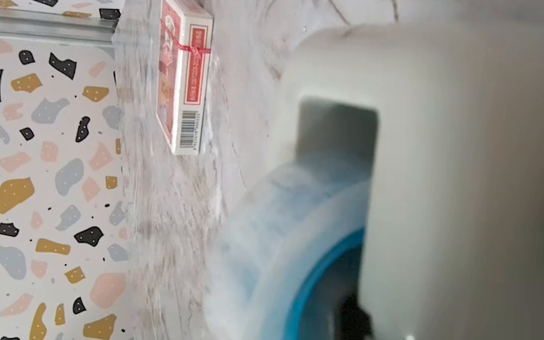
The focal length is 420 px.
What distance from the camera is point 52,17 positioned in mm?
703

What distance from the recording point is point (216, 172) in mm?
275

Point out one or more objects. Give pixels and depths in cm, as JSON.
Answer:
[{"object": "tape dispenser", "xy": [485, 211], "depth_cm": 4.8}]

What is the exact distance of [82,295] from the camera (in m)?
0.732

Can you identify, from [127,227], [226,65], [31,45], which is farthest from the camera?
[31,45]

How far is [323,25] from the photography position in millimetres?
156

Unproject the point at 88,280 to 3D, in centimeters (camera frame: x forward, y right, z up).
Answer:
(73.6, -31.2, -17.9)

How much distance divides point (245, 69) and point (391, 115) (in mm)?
178

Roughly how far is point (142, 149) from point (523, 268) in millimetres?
500

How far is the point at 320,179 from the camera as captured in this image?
0.067 metres

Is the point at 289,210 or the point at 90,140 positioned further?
the point at 90,140

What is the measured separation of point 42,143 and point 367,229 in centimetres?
76.6

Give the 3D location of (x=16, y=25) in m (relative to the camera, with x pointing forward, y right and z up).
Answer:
(0.687, -0.391, 0.206)

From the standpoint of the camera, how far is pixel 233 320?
2.53 inches

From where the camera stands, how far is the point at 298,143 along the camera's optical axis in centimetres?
7.7

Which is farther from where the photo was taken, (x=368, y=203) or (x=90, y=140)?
(x=90, y=140)

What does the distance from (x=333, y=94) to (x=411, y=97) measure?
17 mm

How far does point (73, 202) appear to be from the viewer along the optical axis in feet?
2.406
